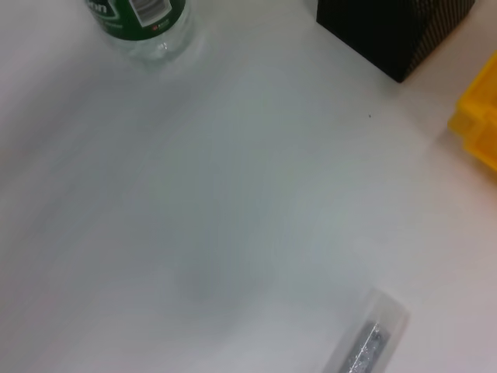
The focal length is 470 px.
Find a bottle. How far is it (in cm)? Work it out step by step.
Location: (151, 31)
Endpoints: (105, 32), (192, 32)
Size in pixels = 192 − 105 = 87 px
Real size ≈ 5.6 cm
Depth = focal length × real size / size in pixels = 470 × 5.6 / 87 = 30.3 cm
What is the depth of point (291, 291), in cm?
26.8
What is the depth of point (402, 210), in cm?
27.7
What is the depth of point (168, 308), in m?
0.27
